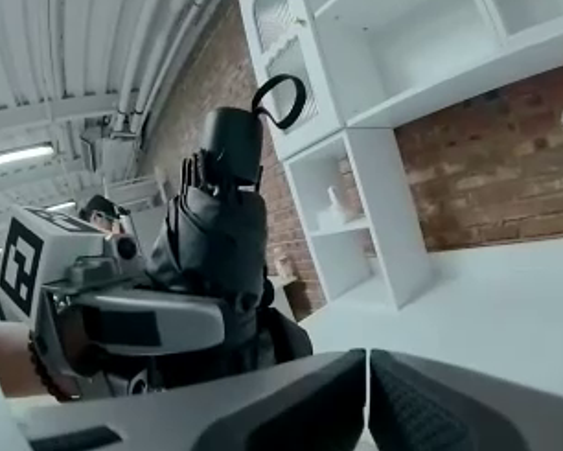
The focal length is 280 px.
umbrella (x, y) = column 227, row 229
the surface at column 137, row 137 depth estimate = 3.66 m.
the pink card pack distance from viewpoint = Pink card pack not visible.
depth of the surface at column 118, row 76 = 2.87 m.
